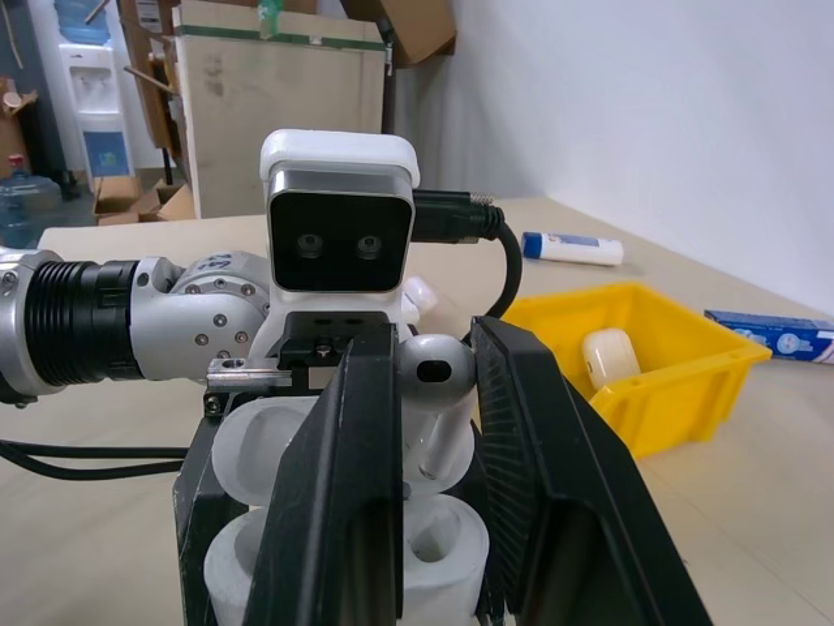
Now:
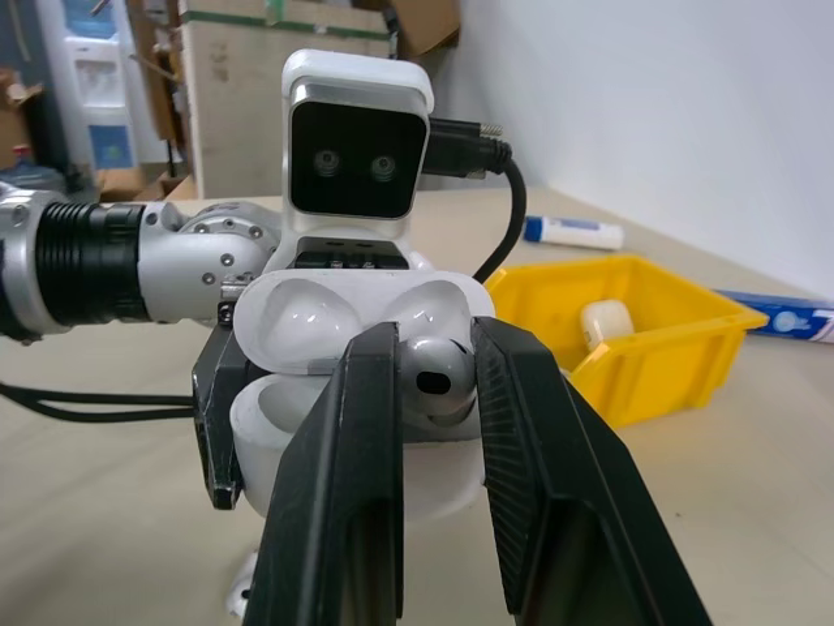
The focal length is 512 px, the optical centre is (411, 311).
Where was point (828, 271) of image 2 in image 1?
[830, 288]
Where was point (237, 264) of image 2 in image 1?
[230, 323]
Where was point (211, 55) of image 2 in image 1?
[206, 69]
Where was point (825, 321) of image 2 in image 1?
[827, 343]
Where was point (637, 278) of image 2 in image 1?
[639, 306]
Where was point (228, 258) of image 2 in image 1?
[221, 319]
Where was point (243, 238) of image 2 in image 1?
[235, 297]
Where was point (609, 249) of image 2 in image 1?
[609, 265]
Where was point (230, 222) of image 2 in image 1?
[221, 281]
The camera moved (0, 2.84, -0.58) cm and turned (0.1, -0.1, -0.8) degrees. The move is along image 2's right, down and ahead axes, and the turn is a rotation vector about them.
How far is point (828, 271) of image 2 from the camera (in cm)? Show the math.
Same point in image 1: (830, 288)
Lens distortion: small
With the camera's turn undone = (830, 288) rotated by (-0.1, 0.1, 0.8) degrees = (832, 295)
Parallax in y = 295 - 271 = 24 px
Pixels from centre = 295 - 311 = -16 px
Depth = (focal length * move down - pixels from centre * move ahead) / parallax = (512 * 2.84 - (-16) * (-0.58)) / 24 = (1454.08 - 9.28) / 24 = 1444.8 / 24 = 60.2 cm
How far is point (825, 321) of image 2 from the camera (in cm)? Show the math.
Same point in image 1: (827, 343)
Lens distortion: small
With the camera's turn undone = (827, 343) rotated by (-0.1, 0.1, 0.8) degrees = (828, 350)
Parallax in y = 350 - 321 = 29 px
Pixels from centre = 350 - 311 = 39 px
Depth = (focal length * move down - pixels from centre * move ahead) / parallax = (512 * 2.84 - 39 * (-0.58)) / 29 = (1454.08 - (-22.62)) / 29 = 1476.7 / 29 = 50.9 cm
